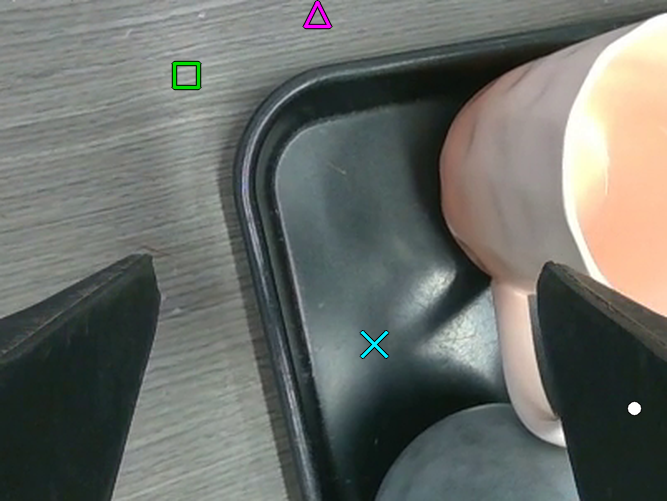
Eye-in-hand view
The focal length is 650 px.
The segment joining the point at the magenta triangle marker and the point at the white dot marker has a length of 17.6 cm.
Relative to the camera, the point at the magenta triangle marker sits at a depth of 22.8 cm.
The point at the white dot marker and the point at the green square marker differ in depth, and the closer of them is the point at the white dot marker.
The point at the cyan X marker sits 24.3 cm from the camera.
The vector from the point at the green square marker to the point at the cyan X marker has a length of 11.6 cm.
